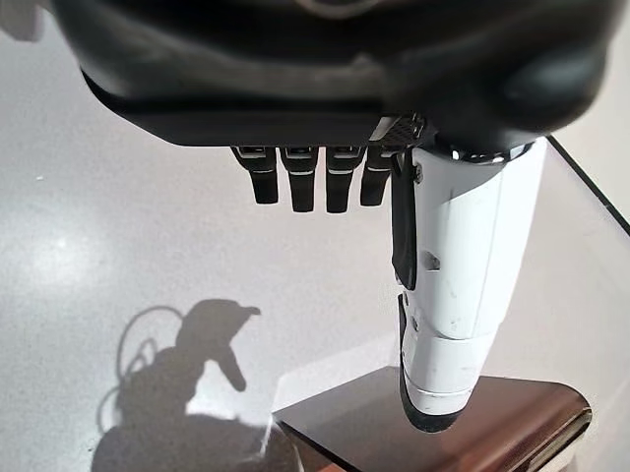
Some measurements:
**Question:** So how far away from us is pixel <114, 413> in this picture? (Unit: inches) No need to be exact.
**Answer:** 19

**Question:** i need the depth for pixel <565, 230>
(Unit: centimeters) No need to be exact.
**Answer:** 114

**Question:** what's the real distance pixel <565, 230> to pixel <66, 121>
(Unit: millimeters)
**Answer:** 1475

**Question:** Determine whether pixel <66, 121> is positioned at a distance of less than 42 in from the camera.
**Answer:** yes

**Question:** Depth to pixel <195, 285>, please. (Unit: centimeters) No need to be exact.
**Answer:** 60

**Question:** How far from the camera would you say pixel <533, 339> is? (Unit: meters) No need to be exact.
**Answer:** 0.85

